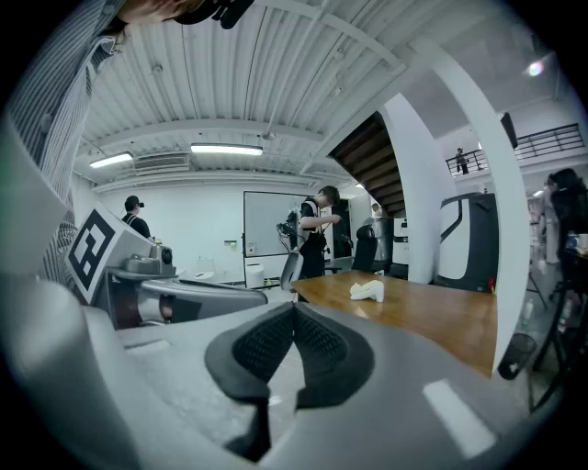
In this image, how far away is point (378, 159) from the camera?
2170 millimetres

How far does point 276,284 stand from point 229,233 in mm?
1597

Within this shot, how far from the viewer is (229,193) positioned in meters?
3.140

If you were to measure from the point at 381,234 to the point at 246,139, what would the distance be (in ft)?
10.115

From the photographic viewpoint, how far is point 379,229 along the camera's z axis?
2394 millimetres

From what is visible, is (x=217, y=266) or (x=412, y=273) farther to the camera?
(x=217, y=266)

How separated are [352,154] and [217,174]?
9.391ft

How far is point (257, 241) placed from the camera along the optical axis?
5.898 ft

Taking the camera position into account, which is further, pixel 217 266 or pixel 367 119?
pixel 217 266

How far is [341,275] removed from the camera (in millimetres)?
1030

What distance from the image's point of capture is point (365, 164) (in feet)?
8.104

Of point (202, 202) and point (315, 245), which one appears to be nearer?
point (315, 245)

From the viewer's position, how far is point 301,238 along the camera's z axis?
139.5 cm

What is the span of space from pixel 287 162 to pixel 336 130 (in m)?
1.539

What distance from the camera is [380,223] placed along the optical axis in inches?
94.11

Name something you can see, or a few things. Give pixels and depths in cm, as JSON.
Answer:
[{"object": "soap", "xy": [367, 291], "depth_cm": 55.7}]

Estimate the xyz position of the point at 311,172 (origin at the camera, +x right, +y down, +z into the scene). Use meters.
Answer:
(0.415, -1.518, 3.239)

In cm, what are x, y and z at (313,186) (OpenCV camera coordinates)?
(55.2, -138.4, 395.4)
